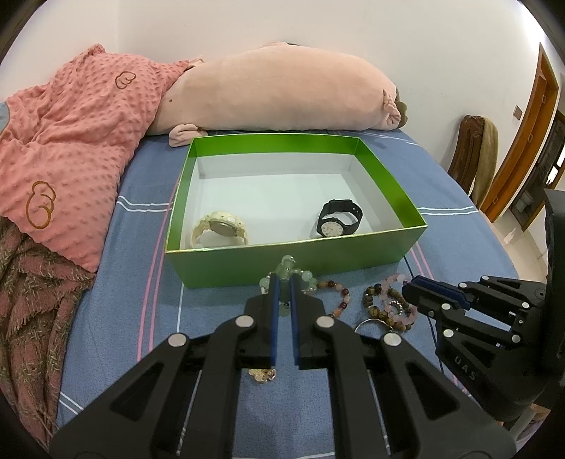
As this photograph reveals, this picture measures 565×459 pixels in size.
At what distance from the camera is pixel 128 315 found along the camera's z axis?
178mm

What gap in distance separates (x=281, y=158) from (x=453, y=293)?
0.301m

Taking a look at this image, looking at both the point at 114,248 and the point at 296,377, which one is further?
the point at 114,248

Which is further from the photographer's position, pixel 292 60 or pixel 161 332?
pixel 292 60

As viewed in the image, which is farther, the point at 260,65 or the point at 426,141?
the point at 426,141

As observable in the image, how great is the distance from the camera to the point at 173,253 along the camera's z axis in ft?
0.529

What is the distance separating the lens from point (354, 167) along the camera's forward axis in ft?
1.198

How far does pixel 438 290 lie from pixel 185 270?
0.716 ft

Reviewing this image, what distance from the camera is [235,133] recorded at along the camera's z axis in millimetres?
444

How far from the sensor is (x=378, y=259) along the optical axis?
0.242 meters

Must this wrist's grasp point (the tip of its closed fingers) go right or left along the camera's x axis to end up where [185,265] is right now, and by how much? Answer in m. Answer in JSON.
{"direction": "left", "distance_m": 0.086}

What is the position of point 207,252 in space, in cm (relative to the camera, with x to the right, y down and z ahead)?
(-6.1, 2.2, 16.8)

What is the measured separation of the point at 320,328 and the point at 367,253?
0.547 feet

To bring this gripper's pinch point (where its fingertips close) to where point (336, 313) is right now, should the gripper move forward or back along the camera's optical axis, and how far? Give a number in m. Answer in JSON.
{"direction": "forward", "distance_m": 0.078}

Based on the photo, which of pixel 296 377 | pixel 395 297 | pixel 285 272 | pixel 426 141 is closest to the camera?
pixel 285 272

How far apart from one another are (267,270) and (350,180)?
0.790 feet

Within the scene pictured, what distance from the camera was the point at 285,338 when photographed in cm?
19.2

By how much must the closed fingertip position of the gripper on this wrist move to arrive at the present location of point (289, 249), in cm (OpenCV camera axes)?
(0.6, -1.4, 5.5)

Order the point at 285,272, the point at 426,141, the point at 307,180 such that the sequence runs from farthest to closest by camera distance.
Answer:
the point at 426,141, the point at 307,180, the point at 285,272

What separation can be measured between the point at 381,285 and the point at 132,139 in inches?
19.10

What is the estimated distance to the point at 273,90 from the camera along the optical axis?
38.9 centimetres

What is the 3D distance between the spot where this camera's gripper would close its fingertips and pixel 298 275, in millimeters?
16

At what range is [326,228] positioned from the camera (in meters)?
0.264

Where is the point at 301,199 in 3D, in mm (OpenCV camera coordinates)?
(27, -38, 322)

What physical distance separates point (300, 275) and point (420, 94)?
3.129ft

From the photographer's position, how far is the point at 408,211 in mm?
245

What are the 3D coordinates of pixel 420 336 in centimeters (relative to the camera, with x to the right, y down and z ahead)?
(16.3, 13.2, 19.3)
